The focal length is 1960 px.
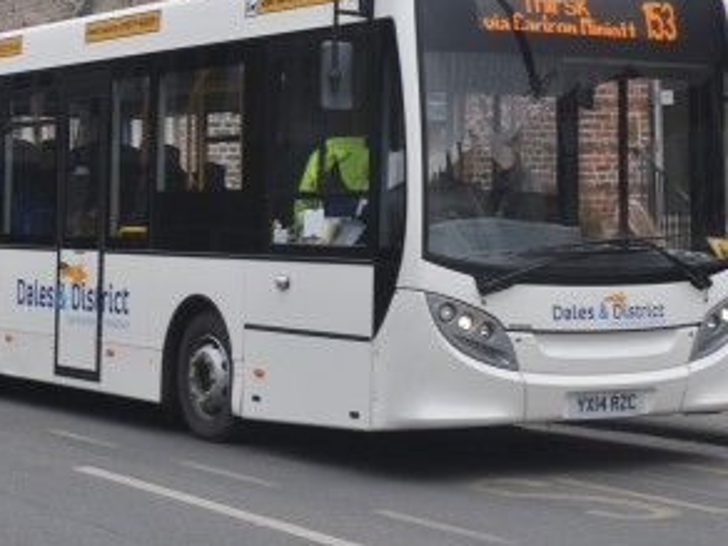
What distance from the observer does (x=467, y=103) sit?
1138cm

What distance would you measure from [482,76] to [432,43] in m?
0.39

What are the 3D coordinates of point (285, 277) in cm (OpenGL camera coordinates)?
(-49, -3, -1221)

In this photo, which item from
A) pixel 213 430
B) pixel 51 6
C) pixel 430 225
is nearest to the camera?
pixel 430 225

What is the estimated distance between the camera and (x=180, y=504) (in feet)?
34.6

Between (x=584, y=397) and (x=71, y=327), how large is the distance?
16.4ft

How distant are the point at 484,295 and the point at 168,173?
10.9ft

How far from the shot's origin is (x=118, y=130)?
567 inches

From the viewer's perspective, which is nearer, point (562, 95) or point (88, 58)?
point (562, 95)

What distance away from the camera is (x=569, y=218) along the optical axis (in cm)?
1162

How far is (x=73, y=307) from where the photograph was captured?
15011 mm

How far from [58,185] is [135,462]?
3.61 m

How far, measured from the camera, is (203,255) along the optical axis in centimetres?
1314

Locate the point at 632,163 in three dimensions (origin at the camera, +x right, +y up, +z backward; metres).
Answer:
(1.63, 0.67, -11.92)

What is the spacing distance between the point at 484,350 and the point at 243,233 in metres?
2.18

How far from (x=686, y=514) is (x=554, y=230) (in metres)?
2.03

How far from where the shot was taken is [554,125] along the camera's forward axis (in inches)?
460

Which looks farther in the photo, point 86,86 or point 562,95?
point 86,86

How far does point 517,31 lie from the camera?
38.1 ft

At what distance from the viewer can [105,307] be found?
14.4 metres

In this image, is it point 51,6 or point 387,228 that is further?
point 51,6

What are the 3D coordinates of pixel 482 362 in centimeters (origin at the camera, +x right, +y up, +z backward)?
(67, -51, -1124)

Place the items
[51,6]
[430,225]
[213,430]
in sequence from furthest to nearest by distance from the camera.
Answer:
[51,6] > [213,430] > [430,225]
